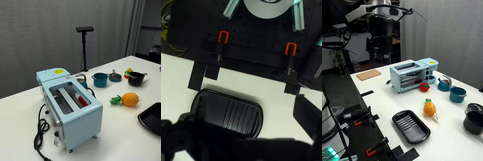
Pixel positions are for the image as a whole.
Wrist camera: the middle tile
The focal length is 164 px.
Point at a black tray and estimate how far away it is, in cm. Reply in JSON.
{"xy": [241, 116], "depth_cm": 59.8}
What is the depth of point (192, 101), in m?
0.628
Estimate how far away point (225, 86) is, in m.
0.608
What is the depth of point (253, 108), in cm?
58.7
